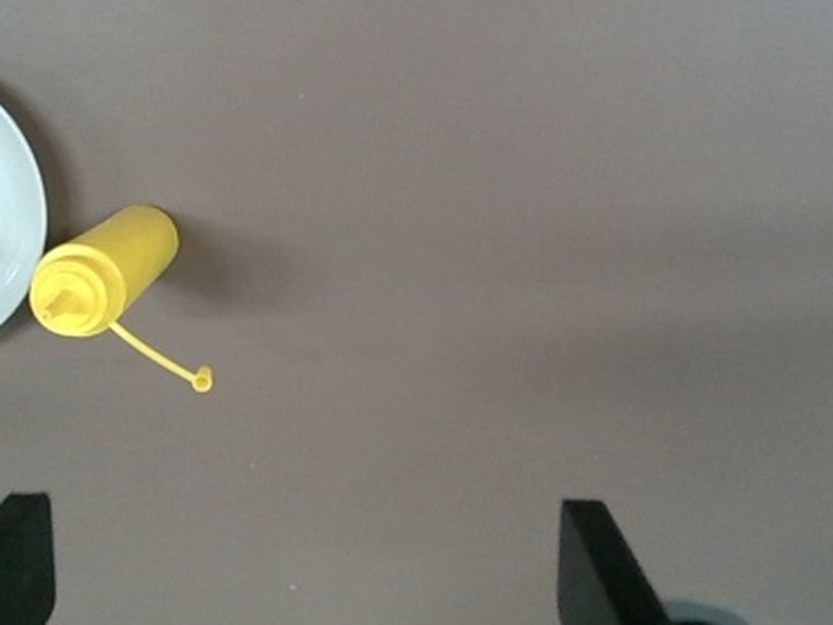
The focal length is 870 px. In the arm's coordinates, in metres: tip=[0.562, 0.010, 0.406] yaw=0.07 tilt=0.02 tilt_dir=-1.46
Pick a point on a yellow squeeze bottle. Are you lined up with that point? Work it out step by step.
Yellow squeeze bottle: pixel (92, 276)
Spot straight below the gripper: (347, 209)
Offset right in the picture ~ -0.122 m
Offset up in the picture ~ -0.009 m
Picture right, in the arm's axes = (cos(yaw), sin(yaw)) = (cos(0.07), sin(0.07)) = (0.998, 0.070)
Picture up, in the arm's axes = (-sin(yaw), cos(yaw)) = (-0.070, 0.998)
Move = offset right * picture right + offset up * picture up = -0.122 * (0.998, 0.070) + (-0.009) * (-0.070, 0.998) = (-0.121, -0.018) m
Target = tip + move = (0.562, 0.010) + (-0.121, -0.018) = (0.441, -0.008) m
Distance to move = sqrt((-0.121)**2 + (-0.018)**2) = 0.122 m
Lined up (within 0.02 m)? 0.122 >= 0.02, so no
